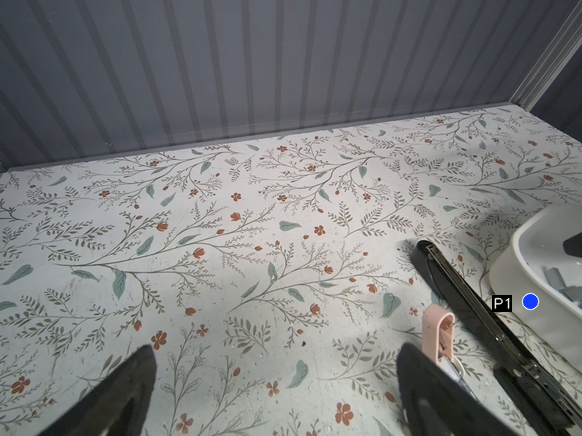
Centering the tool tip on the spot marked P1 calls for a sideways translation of 27cm to the right.
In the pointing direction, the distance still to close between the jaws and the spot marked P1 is 13cm.
